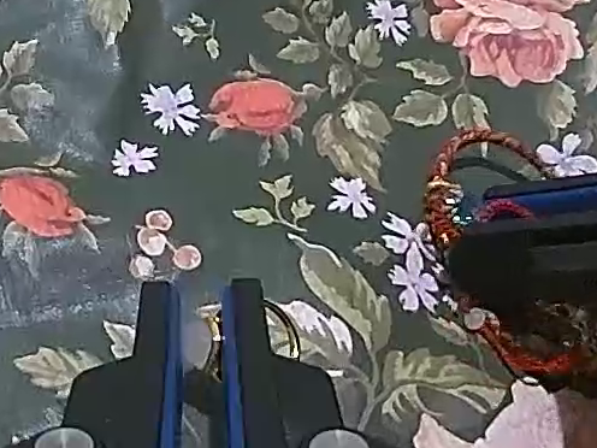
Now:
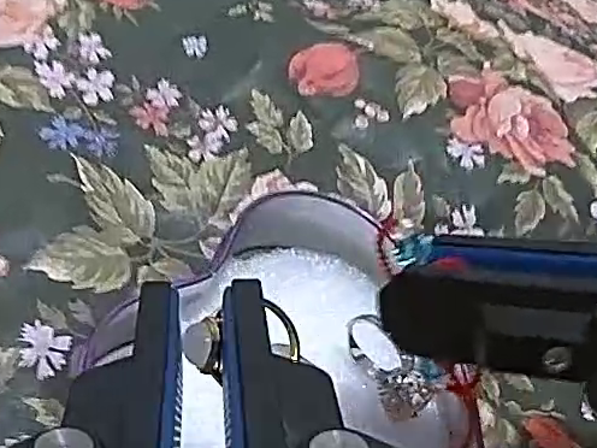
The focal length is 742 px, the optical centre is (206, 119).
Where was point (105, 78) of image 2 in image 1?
out of view
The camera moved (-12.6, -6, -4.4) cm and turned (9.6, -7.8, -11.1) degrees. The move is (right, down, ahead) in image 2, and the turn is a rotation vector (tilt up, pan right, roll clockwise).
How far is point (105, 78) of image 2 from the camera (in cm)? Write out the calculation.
Same point in image 1: out of view, so can't triangulate
Depth ~ 26.7 cm
